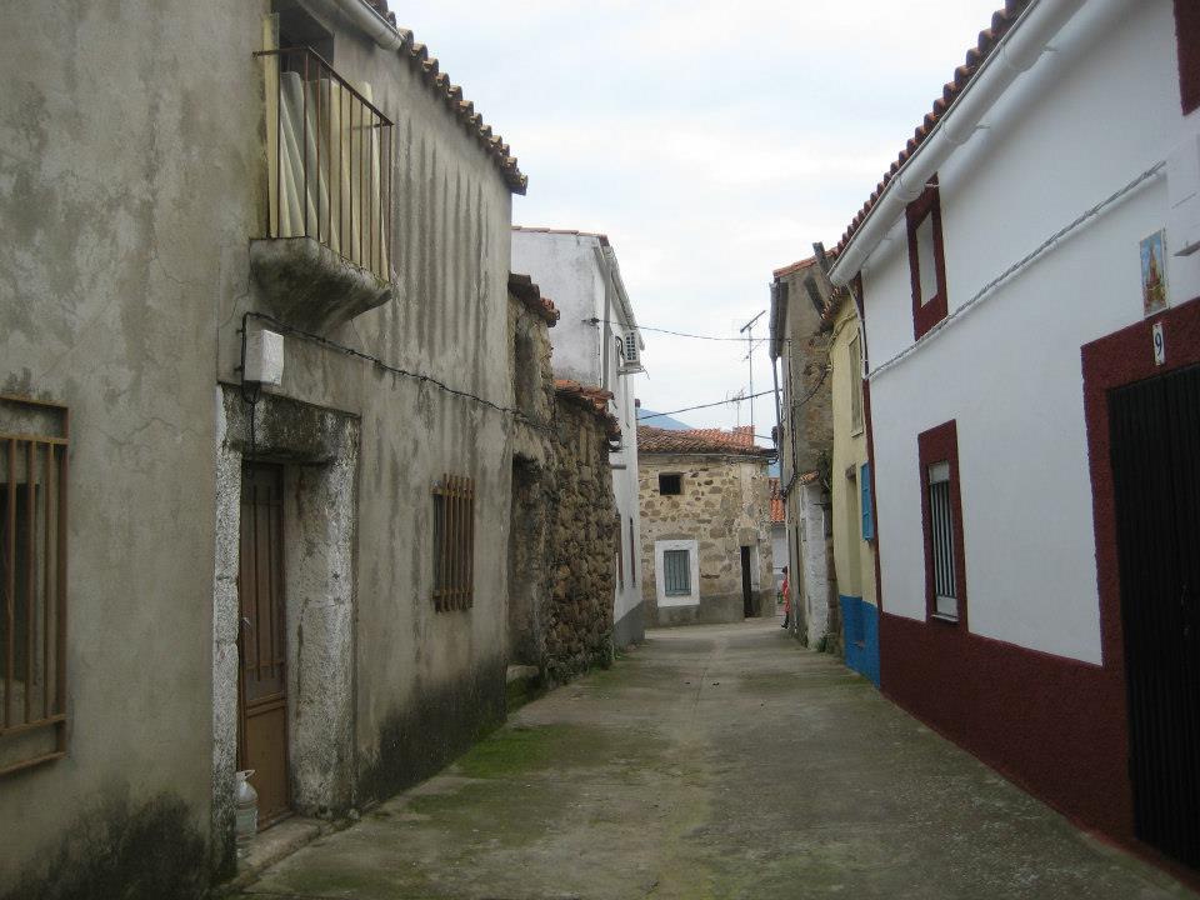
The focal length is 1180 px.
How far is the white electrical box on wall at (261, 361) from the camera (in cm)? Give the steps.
Opposite edges: (264, 328), (264, 385)
Real size: about 26.2 cm
Size in pixels = 385 - 328 = 57 px
Depth = focal length * real size / size in pixels = 1180 * 26.2 / 57 = 542.4 cm
